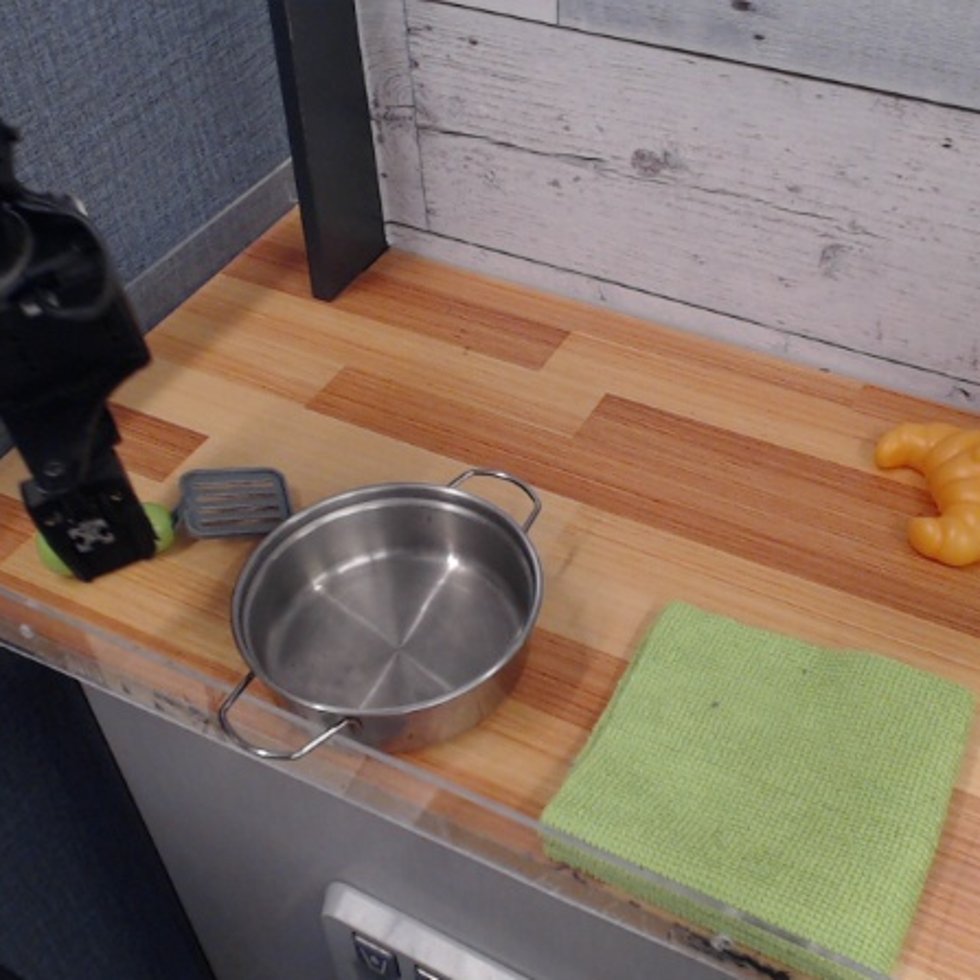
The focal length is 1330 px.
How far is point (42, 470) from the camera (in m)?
0.373
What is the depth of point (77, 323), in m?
0.378
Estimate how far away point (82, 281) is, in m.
0.369
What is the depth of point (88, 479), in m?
0.387
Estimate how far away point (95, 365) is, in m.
0.391
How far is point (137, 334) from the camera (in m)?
0.392
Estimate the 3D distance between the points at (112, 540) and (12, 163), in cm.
11.8
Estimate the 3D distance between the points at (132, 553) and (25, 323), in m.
0.088
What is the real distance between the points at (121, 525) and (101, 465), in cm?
3.2
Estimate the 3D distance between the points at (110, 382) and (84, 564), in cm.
6.1
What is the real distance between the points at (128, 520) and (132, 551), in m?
0.026
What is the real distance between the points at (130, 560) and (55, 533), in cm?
3.8
